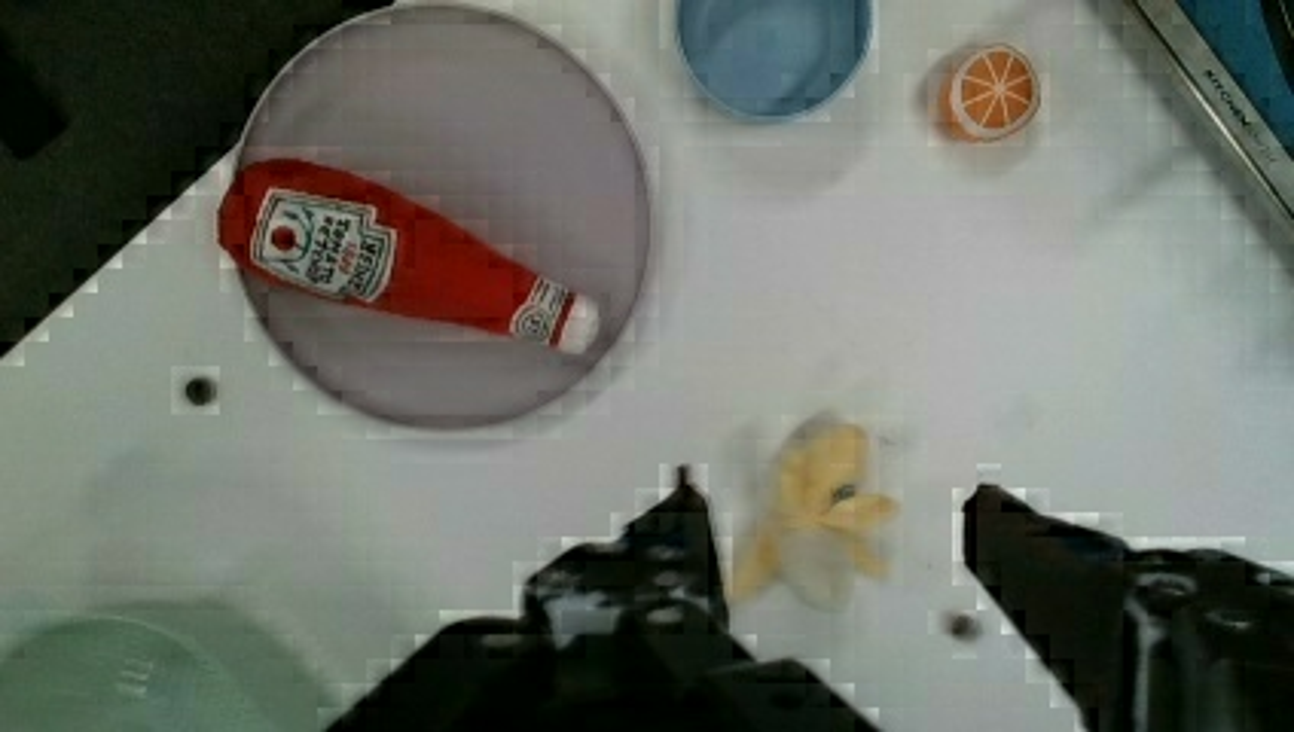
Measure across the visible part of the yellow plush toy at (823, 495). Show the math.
Physical size ≈ 10.7 cm
Edges: (804, 599), (838, 423)
Size in pixels = sqrt((838 - 804)^2 + (599 - 423)^2) = 179 px
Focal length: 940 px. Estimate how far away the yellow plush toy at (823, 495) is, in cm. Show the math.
Depth = focal length * physical size / size in pixels = 940 * 10.7 / 179 = 56.2 cm
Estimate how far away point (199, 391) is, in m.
0.559
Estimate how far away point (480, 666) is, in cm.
10.1
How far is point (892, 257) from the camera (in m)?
0.567
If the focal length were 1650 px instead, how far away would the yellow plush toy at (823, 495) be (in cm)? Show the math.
Depth = focal length * physical size / size in pixels = 1650 * 10.7 / 179 = 98.6 cm
